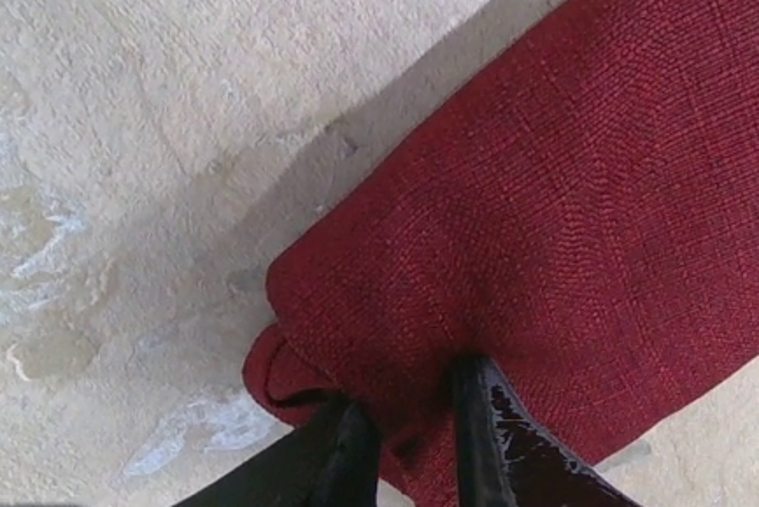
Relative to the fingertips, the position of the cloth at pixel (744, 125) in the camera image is higher.
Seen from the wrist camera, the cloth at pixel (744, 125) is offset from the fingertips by 0.051 metres right.
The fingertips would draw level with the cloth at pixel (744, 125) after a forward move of 0.013 metres.
